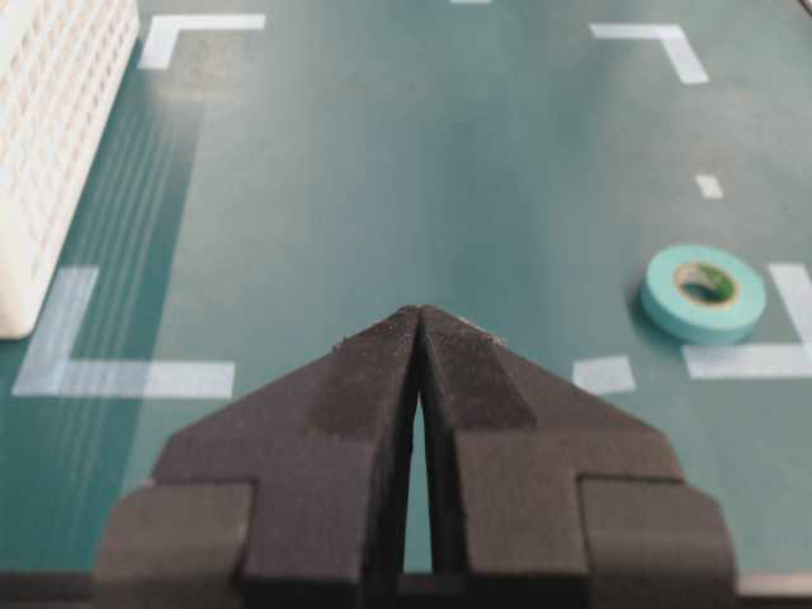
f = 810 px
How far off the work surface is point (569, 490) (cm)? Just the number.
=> 21.0
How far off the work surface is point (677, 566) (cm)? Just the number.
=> 21.1
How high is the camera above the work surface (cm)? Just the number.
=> 26.6
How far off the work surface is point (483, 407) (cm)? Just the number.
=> 20.2
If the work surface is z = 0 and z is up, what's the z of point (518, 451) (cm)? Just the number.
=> 20.9
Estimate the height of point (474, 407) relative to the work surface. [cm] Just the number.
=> 20.2
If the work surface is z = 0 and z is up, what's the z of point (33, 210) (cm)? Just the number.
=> 4.1
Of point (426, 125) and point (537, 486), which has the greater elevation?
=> point (537, 486)
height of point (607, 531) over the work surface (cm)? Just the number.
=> 21.1
